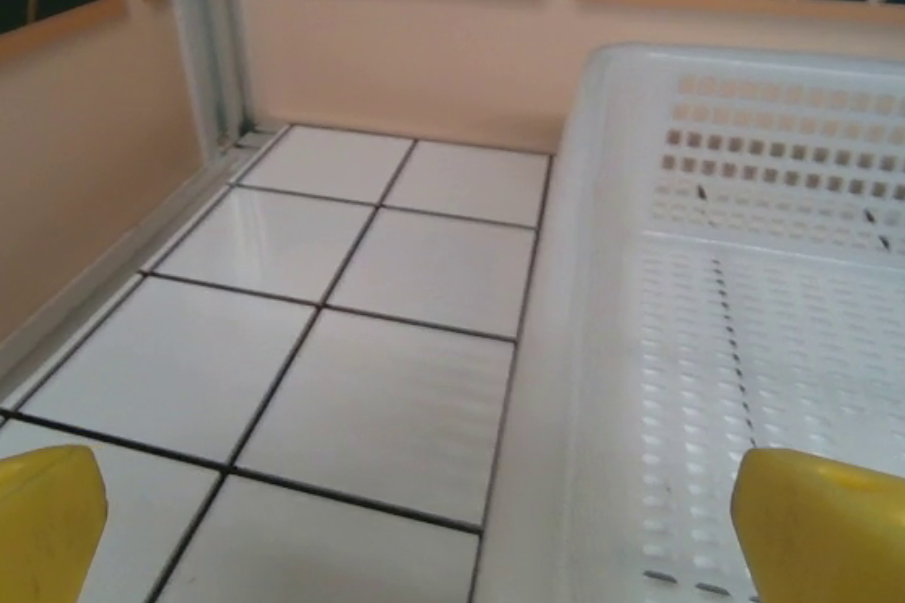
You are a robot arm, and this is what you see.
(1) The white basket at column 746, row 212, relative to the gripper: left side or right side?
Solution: right
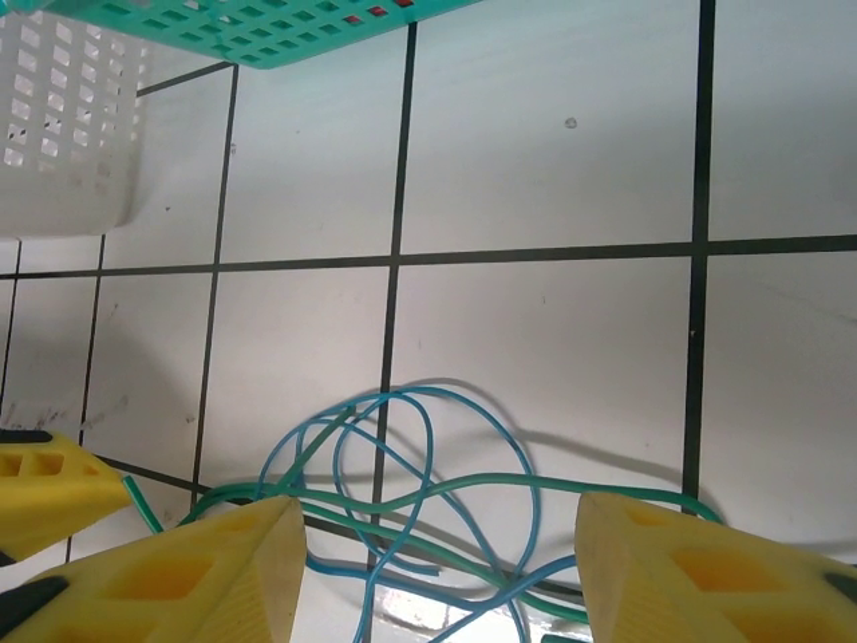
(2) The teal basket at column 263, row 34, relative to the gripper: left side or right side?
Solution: left
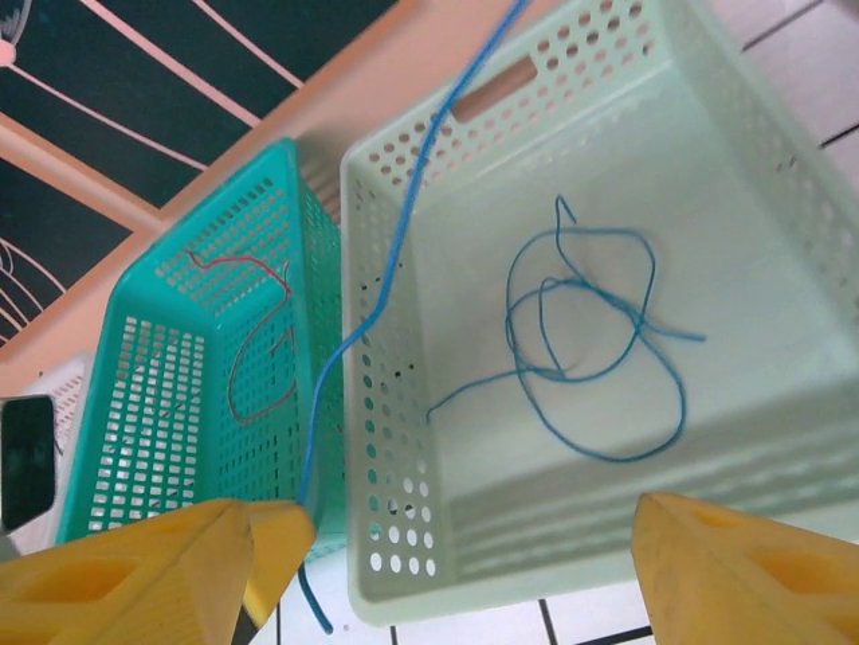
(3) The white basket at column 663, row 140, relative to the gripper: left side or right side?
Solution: right
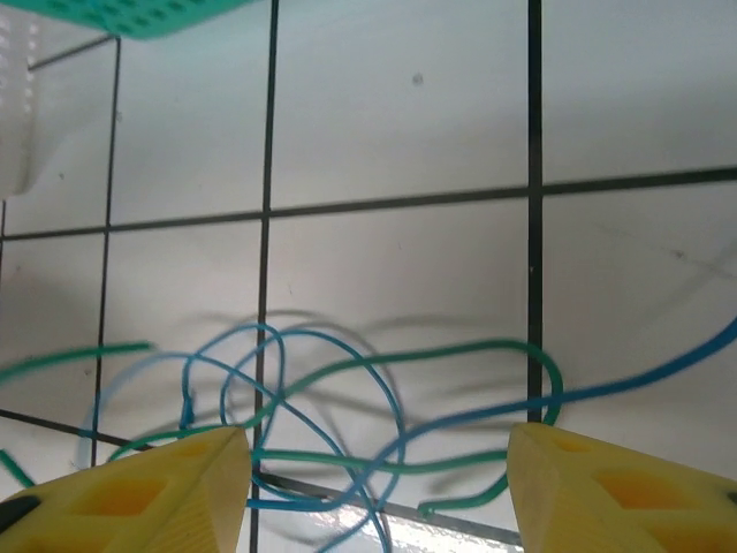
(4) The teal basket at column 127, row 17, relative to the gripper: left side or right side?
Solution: left
